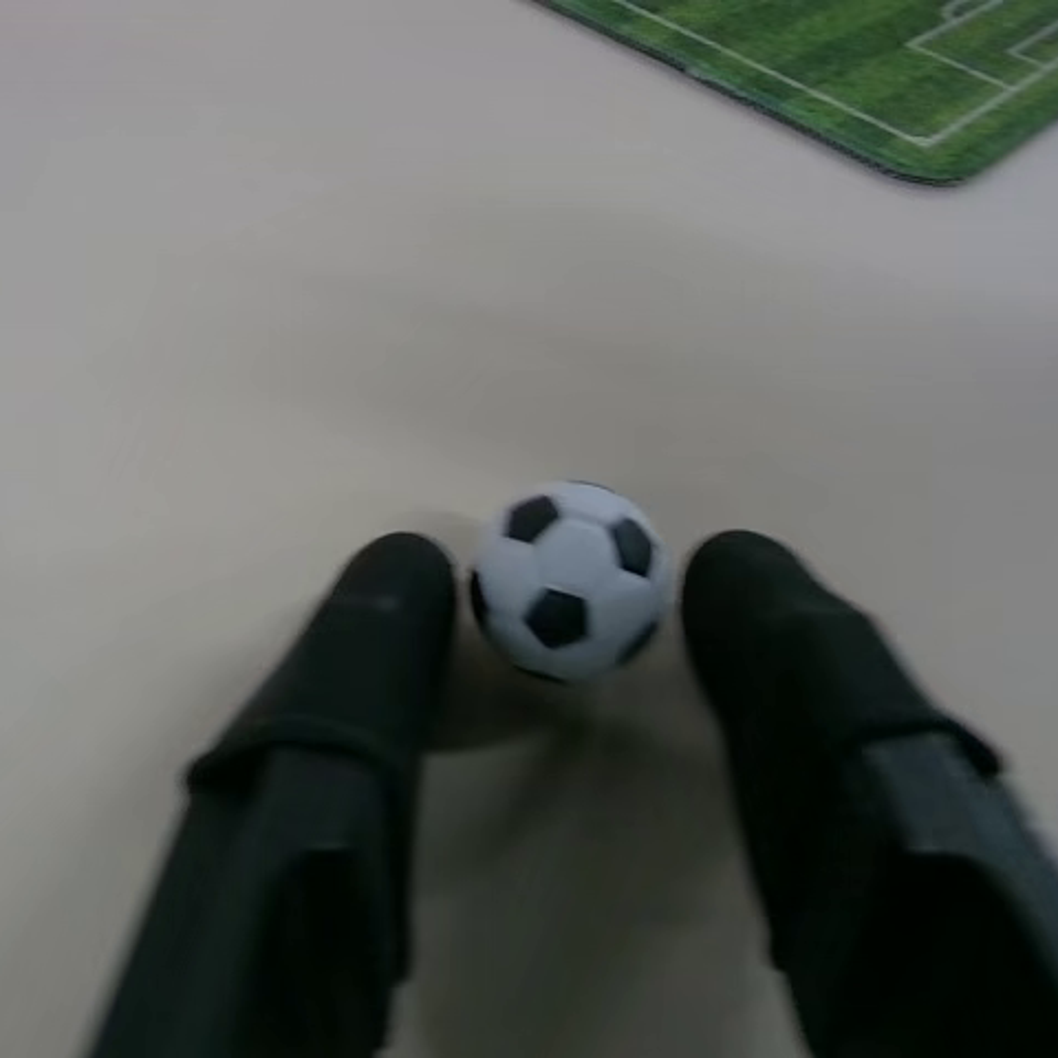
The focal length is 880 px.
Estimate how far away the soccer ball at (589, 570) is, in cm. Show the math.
True size: about 2.2 cm
Opposite edges: (485, 636), (651, 532)
Size in pixels = sqrt((651 - 485)^2 + (636 - 532)^2) = 196 px
Distance from the camera = focal length * true size / size in pixels = 880 * 2.2 / 196 = 9.9 cm
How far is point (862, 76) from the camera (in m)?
0.208
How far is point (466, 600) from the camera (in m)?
0.102
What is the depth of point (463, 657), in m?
0.098
